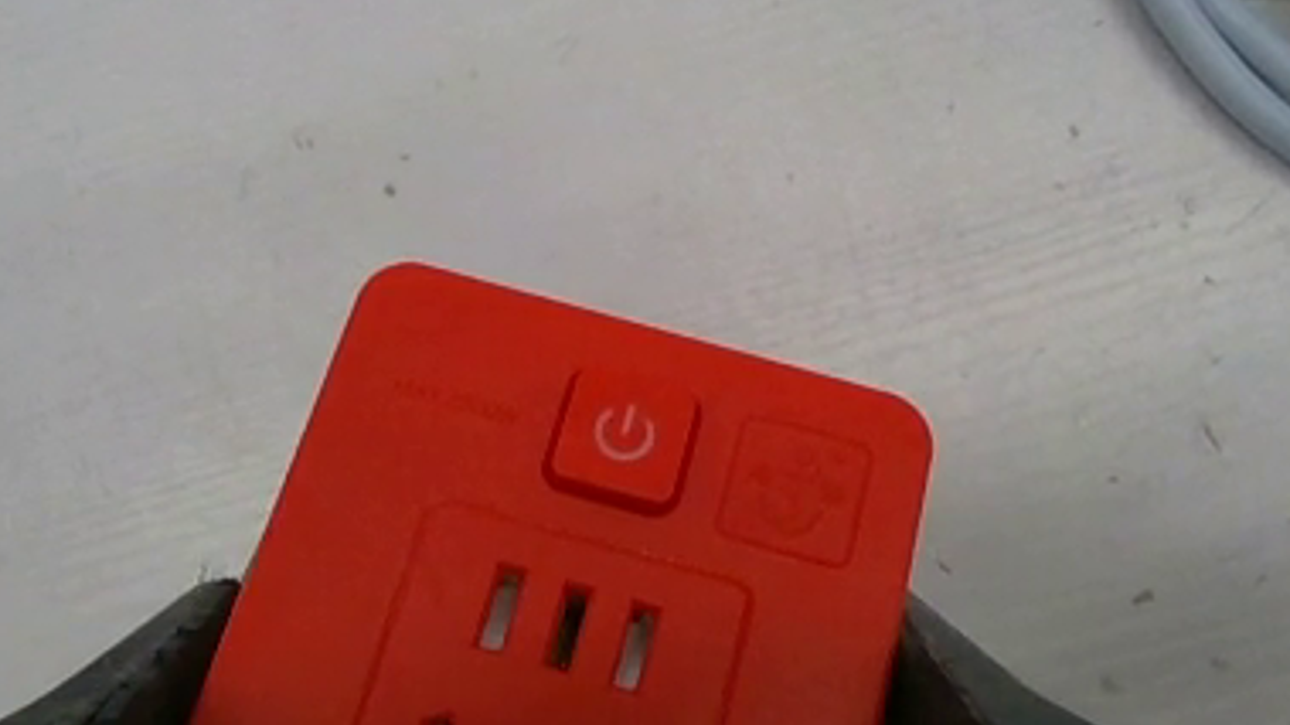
### If someone wrote a minus sign in front of their answer for the length of the red button at (624, 437) minus the length of the red square plug adapter, did they err?
No

### Does the red button at (624, 437) need a smaller clear spot on the shelf than the red square plug adapter before the robot sets it down?
Yes

